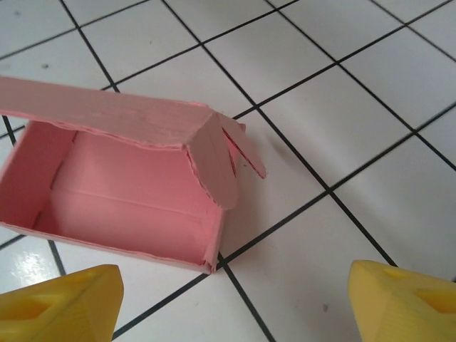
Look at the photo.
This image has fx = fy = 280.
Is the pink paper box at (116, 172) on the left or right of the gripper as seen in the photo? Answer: left
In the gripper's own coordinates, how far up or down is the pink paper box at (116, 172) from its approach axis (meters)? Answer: down by 0.030 meters
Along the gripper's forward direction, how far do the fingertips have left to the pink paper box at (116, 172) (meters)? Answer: 0.140 meters
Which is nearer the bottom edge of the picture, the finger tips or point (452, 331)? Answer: point (452, 331)
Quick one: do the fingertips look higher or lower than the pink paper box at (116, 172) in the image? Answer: lower
